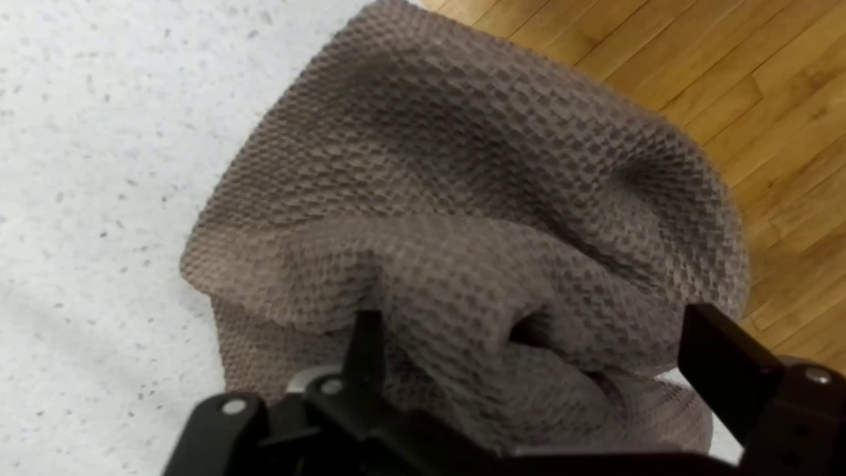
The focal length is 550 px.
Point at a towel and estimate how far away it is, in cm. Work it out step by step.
Position in the image: (455, 191)
Endpoints: (225, 173), (743, 304)
Apparent size = sqrt((743 - 225)**2 + (304 - 173)**2) = 534 px
True size ~ 16.9 cm
Distance = focal length * true size / apparent size = 550 * 16.9 / 534 = 17.4 cm
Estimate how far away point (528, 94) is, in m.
0.150
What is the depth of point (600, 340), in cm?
16.4
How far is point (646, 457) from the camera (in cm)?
9.5
